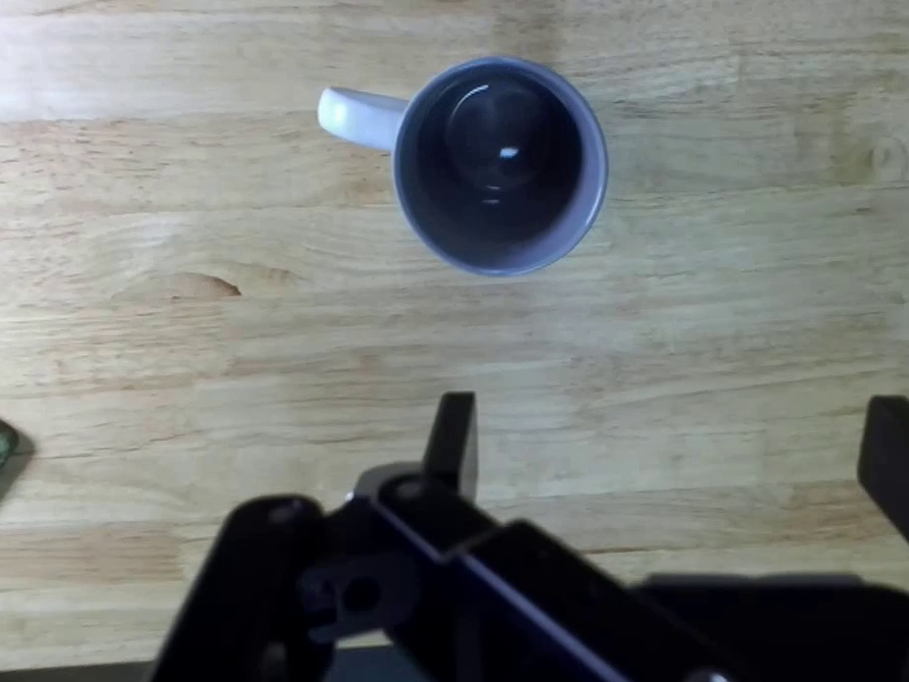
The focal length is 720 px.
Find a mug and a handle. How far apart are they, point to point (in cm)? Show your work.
Mug: pixel (493, 140), depth ≈ 39.6 cm
Handle: pixel (358, 116), depth ≈ 29.5 cm
Difference across the image ≈ 5.2 cm
Depth difference = 39.6 - 29.5 = 10.1 cm
Distance = √(difference across the image² + depth difference²) = √(5.2² + 10.1²) = 11.4 cm
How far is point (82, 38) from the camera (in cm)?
37.1
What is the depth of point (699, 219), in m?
0.424
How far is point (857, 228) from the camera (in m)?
0.432
